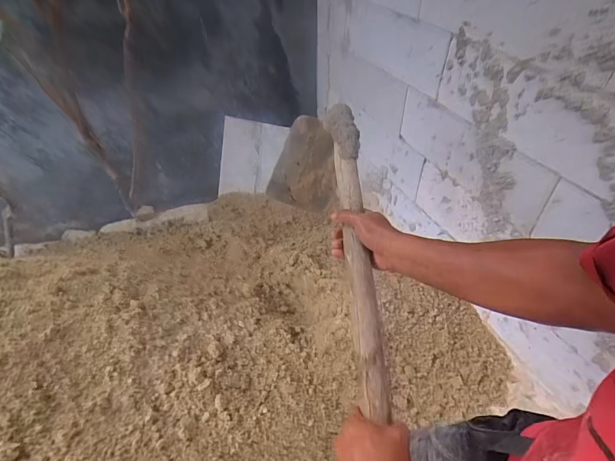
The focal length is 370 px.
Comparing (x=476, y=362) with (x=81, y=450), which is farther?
(x=476, y=362)

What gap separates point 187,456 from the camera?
0.909 meters

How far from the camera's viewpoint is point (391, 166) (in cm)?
147.0

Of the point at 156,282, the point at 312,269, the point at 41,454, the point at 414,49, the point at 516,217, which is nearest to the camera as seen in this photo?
the point at 41,454

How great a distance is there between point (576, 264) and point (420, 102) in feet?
3.094

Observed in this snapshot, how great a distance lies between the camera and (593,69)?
2.553ft

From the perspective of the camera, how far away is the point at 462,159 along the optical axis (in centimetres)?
114.6

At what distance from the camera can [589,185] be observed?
85.1 centimetres

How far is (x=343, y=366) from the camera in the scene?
1187 mm

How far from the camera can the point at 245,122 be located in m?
1.871

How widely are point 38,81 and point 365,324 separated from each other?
1950 millimetres

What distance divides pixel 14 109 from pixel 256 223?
148.1 cm

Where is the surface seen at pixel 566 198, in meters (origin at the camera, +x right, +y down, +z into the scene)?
(0.618, -0.077, 0.902)

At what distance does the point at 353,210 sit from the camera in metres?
0.613

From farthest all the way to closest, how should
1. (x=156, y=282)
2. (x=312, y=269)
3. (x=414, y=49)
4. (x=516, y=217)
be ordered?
(x=312, y=269), (x=156, y=282), (x=414, y=49), (x=516, y=217)

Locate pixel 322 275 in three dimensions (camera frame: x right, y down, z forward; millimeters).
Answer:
(56, 169, 1400)

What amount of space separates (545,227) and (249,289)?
3.133ft

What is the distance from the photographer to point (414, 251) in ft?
1.732

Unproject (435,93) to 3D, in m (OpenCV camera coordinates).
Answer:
(0.388, -0.418, 1.144)

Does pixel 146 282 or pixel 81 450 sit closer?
pixel 81 450

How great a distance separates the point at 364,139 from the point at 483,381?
0.993m

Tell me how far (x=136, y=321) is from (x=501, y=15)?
1261mm

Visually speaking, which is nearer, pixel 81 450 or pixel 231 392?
pixel 81 450
